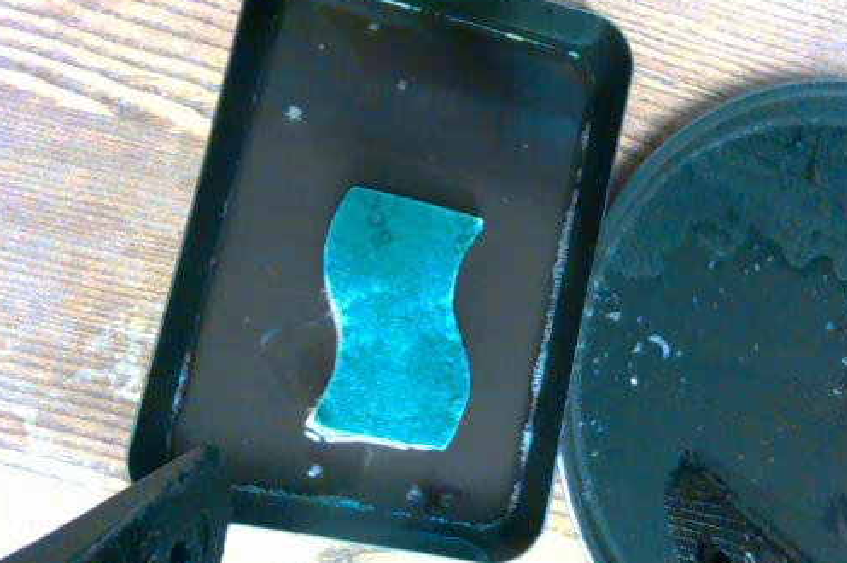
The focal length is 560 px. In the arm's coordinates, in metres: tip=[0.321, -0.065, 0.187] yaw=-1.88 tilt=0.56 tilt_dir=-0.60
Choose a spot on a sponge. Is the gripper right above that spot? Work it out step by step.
Sponge: pixel (395, 318)
Where the gripper would land: (384, 379)
Gap right in the picture ≈ 0.004 m
Gap up in the picture ≈ 0.029 m
Picture right, in the arm's axes = (cos(yaw), sin(yaw)) = (cos(-1.88), sin(-1.88)) = (-0.304, -0.953)
Picture up, in the arm's axes = (-sin(yaw), cos(yaw)) = (0.953, -0.304)
Move = gap right × picture right + gap up × picture up = 0.004 × (-0.304, -0.953) + 0.029 × (0.953, -0.304) = (0.026, -0.013) m
New position = tip + move = (0.321, -0.065) + (0.026, -0.013) = (0.347, -0.078) m
Length of the move = √(0.026² + (-0.013)²) = 0.029 m
Lined up (within 0.02 m)? 0.029 ≥ 0.02, so no
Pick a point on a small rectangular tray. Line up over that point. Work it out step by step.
Small rectangular tray: pixel (204, 231)
Where the gripper would land: (384, 379)
Gap right in the picture ≈ -0.086 m
Gap up in the picture ≈ 0.068 m
Picture right, in the arm's axes = (cos(yaw), sin(yaw)) = (cos(-1.88), sin(-1.88)) = (-0.304, -0.953)
Picture up, in the arm's axes = (-sin(yaw), cos(yaw)) = (0.953, -0.304)
Move = gap right × picture right + gap up × picture up = -0.086 × (-0.304, -0.953) + 0.068 × (0.953, -0.304) = (0.091, 0.061) m
New position = tip + move = (0.321, -0.065) + (0.091, 0.061) = (0.412, -0.004) m
Length of the move = √(0.091² + 0.061²) = 0.110 m
Lined up before the move (within 0.02 m)? 0.110 ≥ 0.02, so no
